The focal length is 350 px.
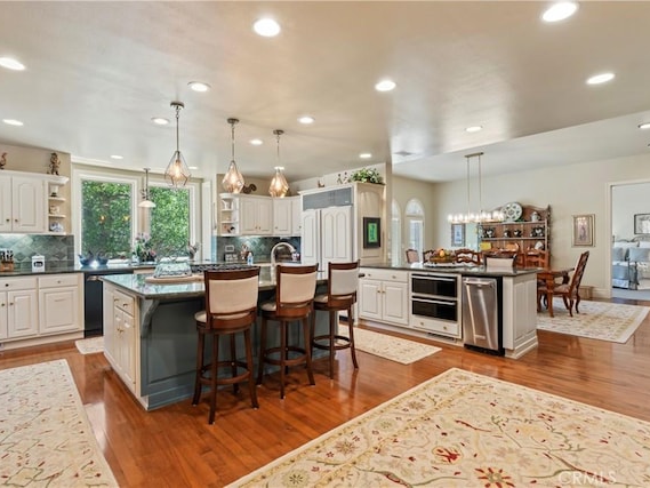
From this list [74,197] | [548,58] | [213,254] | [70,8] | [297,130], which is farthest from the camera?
[213,254]

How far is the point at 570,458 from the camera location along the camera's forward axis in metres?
2.07

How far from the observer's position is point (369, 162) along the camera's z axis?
6.14 meters

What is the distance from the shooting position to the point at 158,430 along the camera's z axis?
239 centimetres

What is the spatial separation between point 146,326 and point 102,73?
2.02 meters

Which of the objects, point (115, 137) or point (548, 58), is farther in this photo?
point (115, 137)

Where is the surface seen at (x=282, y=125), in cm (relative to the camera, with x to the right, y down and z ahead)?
(-50, -139, 406)

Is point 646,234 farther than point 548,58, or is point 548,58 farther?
point 646,234

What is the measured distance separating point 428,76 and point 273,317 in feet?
7.91

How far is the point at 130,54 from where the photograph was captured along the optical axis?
7.93 ft

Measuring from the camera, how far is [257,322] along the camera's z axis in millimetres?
3464

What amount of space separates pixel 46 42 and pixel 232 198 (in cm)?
461

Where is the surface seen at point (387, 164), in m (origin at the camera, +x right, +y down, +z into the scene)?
(1.10, -1.41, 6.14)

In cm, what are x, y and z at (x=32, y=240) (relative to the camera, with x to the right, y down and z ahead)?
(-420, -5, 487)

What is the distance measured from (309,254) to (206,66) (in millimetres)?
4223

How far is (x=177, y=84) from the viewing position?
9.57 feet

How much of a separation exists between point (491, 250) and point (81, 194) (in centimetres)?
839

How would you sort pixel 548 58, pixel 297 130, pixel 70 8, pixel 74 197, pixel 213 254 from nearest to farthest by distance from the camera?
pixel 70 8 → pixel 548 58 → pixel 297 130 → pixel 74 197 → pixel 213 254

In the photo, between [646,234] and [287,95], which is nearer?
[287,95]

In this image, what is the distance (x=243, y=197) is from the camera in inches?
269

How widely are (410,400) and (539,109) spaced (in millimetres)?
3209

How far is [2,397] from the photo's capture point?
2.85 m

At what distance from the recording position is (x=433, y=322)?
4.54 meters
